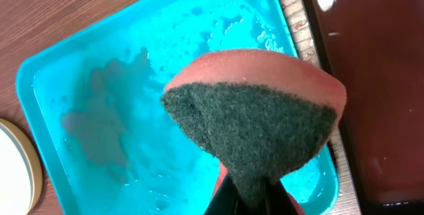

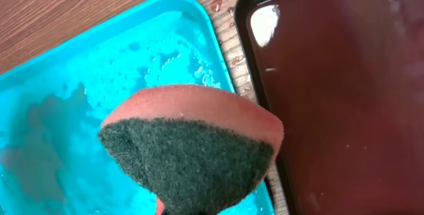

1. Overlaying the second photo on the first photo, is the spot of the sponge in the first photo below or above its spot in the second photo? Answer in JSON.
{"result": "above"}
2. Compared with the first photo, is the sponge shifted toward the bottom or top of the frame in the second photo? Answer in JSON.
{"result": "bottom"}
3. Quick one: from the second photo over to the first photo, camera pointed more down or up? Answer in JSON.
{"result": "down"}
